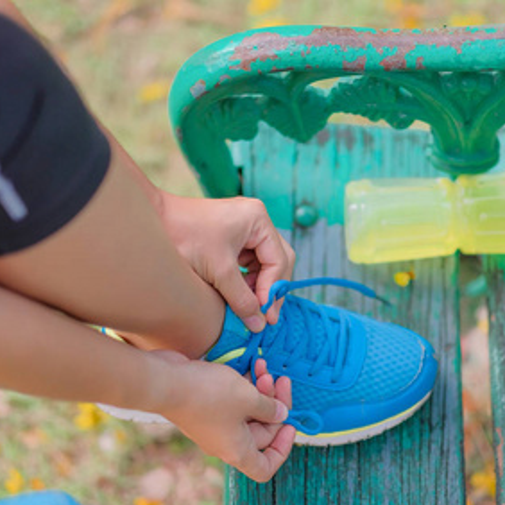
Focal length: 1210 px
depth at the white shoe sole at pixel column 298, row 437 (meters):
0.88
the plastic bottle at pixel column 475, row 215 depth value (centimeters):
99
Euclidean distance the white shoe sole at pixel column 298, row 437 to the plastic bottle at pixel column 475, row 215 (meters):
0.24
